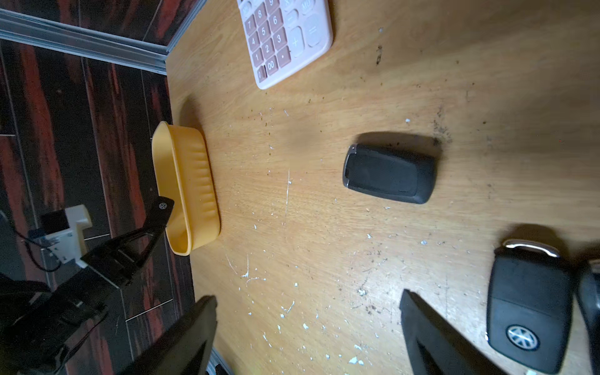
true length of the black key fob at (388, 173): 7.2 centimetres.
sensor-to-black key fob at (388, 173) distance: 16.1 centimetres.
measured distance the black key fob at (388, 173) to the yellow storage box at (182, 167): 35.6 centimetres.
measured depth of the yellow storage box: 37.6 centimetres.
